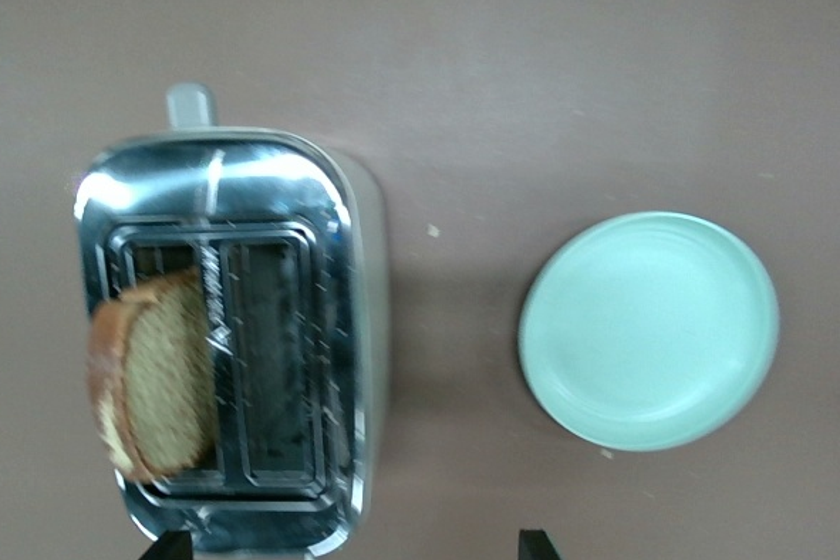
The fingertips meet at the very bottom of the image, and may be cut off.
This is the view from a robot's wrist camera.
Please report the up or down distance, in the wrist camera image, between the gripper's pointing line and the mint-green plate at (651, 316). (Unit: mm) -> Up by 50 mm.
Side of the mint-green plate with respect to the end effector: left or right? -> Right.
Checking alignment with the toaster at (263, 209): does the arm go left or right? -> Left.
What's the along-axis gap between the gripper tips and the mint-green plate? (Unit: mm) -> 298 mm.
